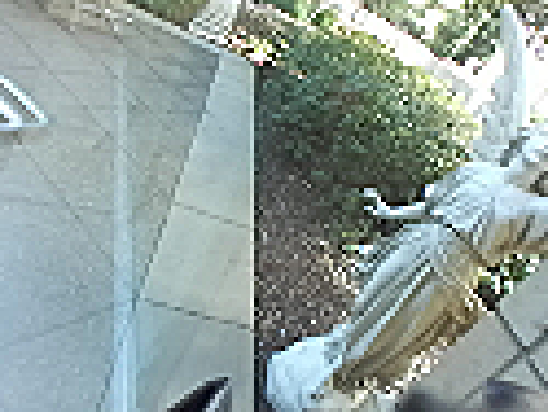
the point at (142, 330) distance from lens (m) ... 1.30
more distant: the point at (85, 164) or the point at (295, 344) ... point at (85, 164)
camera range to the point at (238, 221) (m) ... 1.96
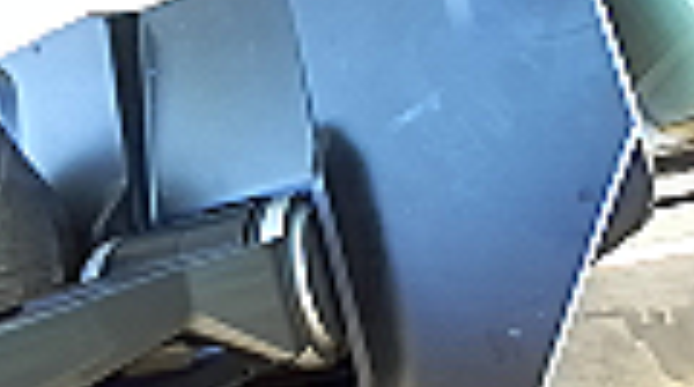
the point at (534, 291) distance from lens (m) ... 0.38
more distant: the point at (667, 262) or the point at (361, 124) ... point at (667, 262)
camera range to the point at (425, 112) (m) ... 0.41
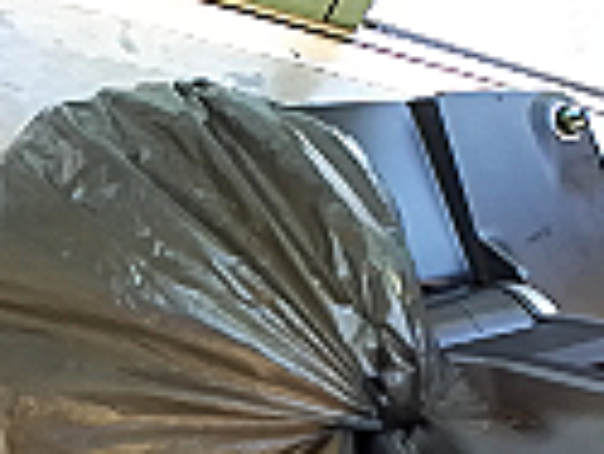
the point at (186, 70) distance from lens (m) ... 0.78
more distant: the point at (224, 26) or the point at (359, 321) ... point at (224, 26)
camera range to the point at (316, 297) (m) ... 0.14
